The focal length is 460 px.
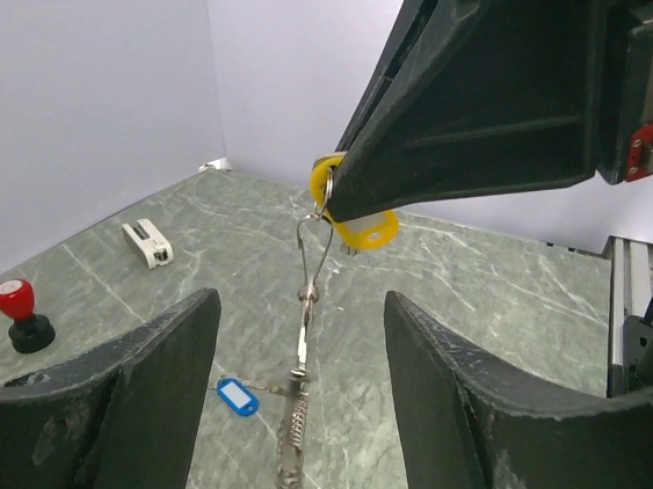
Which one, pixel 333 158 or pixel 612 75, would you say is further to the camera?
pixel 333 158

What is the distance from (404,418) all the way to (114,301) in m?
0.508

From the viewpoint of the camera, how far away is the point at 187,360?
0.372ft

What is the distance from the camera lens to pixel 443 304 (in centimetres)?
53.7

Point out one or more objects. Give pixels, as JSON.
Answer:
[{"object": "thin wire keyring", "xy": [319, 252]}]

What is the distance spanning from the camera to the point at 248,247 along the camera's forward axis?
25.47 inches

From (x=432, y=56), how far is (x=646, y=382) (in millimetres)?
432

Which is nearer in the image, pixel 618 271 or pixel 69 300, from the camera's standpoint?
pixel 69 300

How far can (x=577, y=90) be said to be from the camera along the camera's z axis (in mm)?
113

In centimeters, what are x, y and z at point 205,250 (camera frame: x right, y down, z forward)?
(-17.0, 0.9, 63.8)

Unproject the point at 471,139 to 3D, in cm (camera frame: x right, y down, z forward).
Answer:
(4.2, -3.1, 13.3)

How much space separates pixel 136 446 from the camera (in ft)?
0.279

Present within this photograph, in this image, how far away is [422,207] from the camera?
0.774 m

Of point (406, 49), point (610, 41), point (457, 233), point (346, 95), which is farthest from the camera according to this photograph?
point (346, 95)

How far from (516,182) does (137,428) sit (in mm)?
120

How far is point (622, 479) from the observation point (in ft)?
0.131

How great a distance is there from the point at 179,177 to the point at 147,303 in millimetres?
381

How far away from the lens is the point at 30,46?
22.47 inches
